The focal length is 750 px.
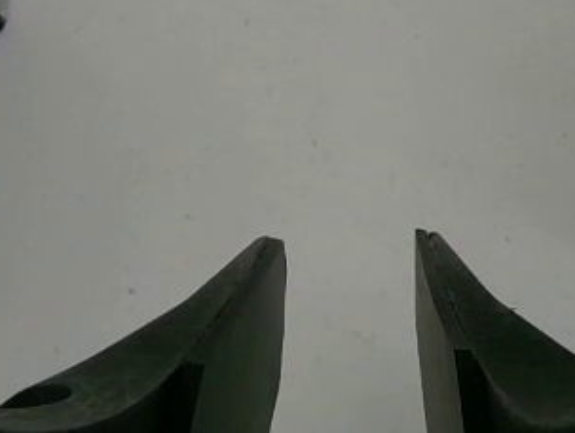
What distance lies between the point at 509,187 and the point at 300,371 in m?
0.120

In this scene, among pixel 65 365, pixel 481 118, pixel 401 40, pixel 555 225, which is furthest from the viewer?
pixel 65 365

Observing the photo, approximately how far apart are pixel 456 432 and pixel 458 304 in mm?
30

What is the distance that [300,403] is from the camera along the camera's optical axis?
0.329m

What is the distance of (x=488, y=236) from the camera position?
0.963 feet

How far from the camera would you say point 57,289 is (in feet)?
1.374

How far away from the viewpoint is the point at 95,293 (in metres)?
0.404

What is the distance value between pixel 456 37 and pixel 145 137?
0.175 meters

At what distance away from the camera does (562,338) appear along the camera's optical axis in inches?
10.75

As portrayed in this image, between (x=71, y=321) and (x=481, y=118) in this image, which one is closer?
(x=481, y=118)

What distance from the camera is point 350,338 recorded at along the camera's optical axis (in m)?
0.321

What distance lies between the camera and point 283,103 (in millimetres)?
358

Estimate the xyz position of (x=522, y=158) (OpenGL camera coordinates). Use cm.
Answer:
(9.4, 2.3, -29.0)

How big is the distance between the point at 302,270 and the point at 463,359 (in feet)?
0.836

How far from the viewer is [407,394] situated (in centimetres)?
30.3

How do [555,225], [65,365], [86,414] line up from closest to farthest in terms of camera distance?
1. [86,414]
2. [555,225]
3. [65,365]

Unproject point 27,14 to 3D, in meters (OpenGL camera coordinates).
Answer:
(-0.159, 0.125, -0.472)

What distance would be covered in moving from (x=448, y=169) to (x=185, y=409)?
0.806 feet

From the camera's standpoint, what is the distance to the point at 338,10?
0.349 metres

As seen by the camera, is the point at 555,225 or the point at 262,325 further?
the point at 555,225

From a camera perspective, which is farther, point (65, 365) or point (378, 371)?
point (65, 365)

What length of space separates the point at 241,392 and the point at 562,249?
0.205 meters

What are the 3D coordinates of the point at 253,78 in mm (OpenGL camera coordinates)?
(-16, 68, -370)
